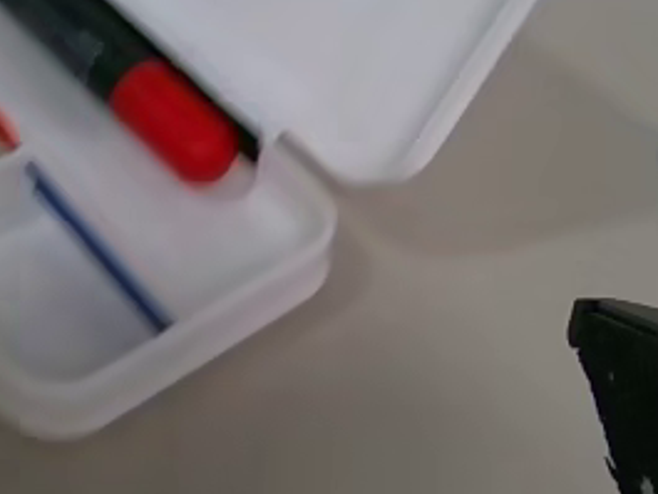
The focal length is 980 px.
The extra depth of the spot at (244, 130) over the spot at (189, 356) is 3.3 cm.
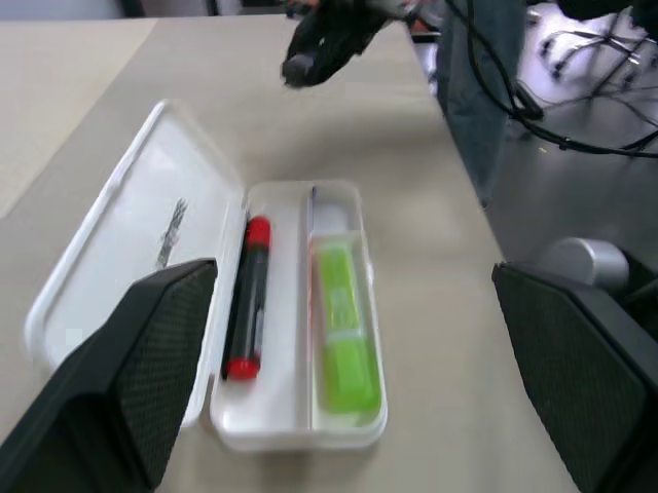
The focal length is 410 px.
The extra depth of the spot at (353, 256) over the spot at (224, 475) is 9.2 cm.
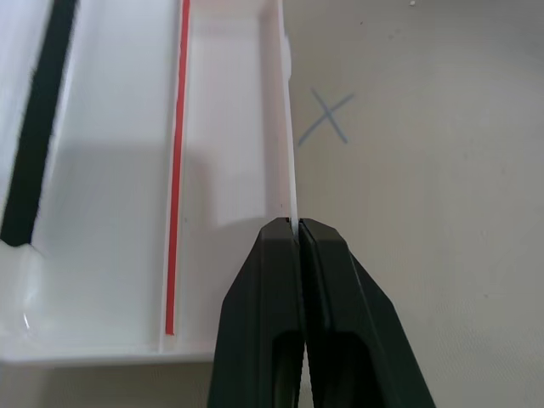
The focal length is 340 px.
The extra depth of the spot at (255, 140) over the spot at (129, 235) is 2.1 cm.
